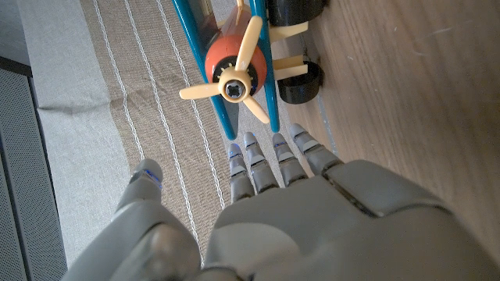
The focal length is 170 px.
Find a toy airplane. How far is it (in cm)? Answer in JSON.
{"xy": [230, 44], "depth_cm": 18.9}
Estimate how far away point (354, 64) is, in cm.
16.9
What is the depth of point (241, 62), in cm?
17.6
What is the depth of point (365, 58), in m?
0.15
